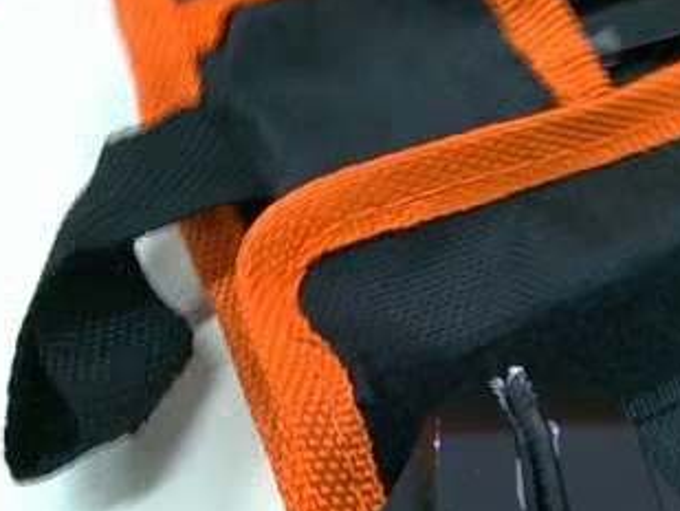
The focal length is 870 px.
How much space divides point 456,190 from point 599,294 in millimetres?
24

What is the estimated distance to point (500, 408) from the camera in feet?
0.285

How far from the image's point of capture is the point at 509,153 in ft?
0.383

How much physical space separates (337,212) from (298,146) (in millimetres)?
16

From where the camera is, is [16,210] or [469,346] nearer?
[469,346]

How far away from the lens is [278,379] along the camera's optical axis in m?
0.103

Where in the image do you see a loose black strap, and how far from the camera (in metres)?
(97,333), 0.120 metres

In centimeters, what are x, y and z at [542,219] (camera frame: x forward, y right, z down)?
(11.3, 2.7, -0.5)

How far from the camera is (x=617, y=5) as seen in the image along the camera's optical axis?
140 millimetres

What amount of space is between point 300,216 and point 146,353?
2.9 centimetres

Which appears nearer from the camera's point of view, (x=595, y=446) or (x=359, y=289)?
(x=595, y=446)

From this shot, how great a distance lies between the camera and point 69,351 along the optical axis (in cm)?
11.9

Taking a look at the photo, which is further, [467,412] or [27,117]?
[27,117]

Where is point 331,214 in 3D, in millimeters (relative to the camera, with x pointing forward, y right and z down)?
(113, -1, -5)

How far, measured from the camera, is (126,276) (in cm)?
12.2

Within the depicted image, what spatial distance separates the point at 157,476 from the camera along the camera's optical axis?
4.59 inches

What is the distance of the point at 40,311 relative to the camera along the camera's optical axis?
0.392 feet
